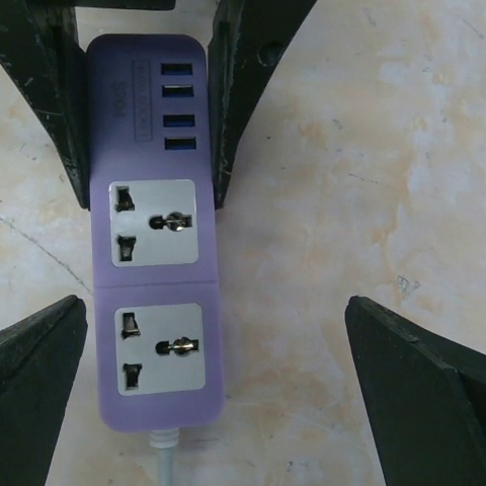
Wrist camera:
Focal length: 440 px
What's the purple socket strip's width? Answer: 4.8 cm.
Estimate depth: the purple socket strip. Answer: 17.5 cm.
